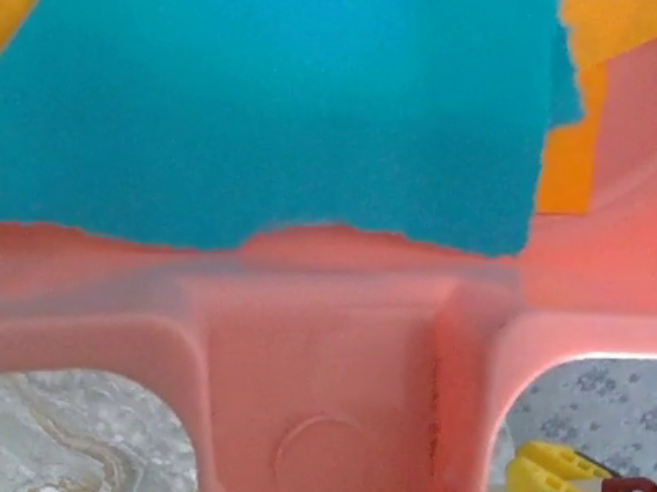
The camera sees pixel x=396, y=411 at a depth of 6 centimeters.
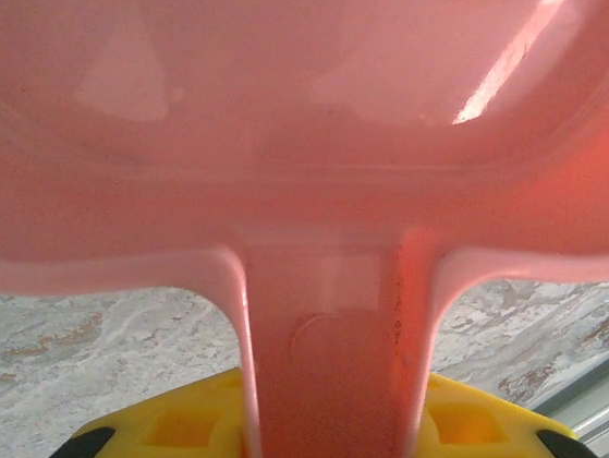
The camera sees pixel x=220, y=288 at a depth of 6 centimeters.
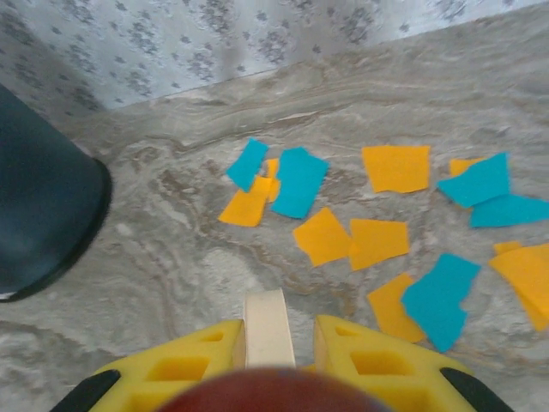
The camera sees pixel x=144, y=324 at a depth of 34 centimeters.
